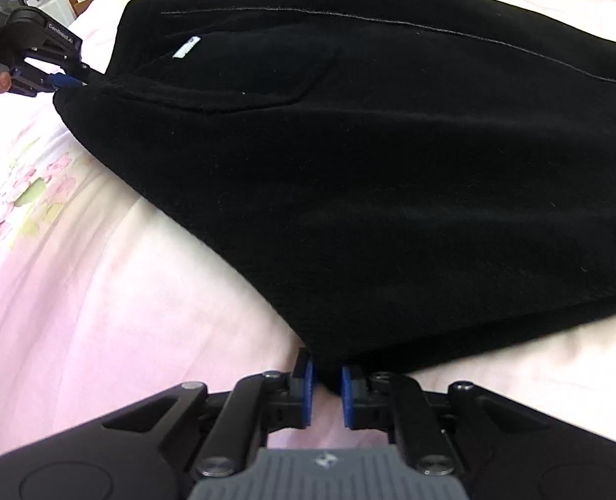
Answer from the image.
the small white label near (185, 48) camera distance	25.8 cm
point (422, 296)/the pink bed cover near (84, 284) closer to camera	point (422, 296)
spatial distance the small white label near (185, 48) to the pink bed cover near (84, 284)	19.8 cm
estimated 3D distance, point (55, 361) to point (419, 67)	27.8 cm
point (55, 361) depth (from camera)	17.2 cm
depth reading for point (419, 67)	19.7 cm
point (341, 306) depth value	13.6 cm
